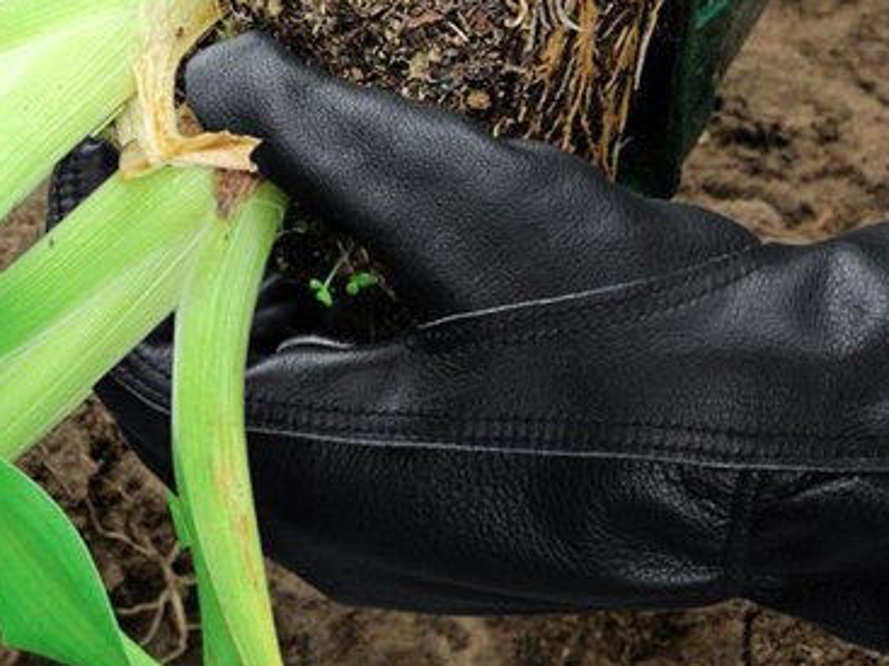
The estimated depth of the point at column 316, row 541 from the camera is 23.8in.
From the glove finger at column 442, row 190 to the black leather glove at column 638, row 391 it is 2.1in.
The point at column 308, row 37 sits 23.1in from the camera.
As far as I can tell, the glove finger at column 442, row 190 is 22.4in from the camera.
The Euclidean distance from the point at column 134, row 219 to the point at column 238, row 78 measures 1.3in.
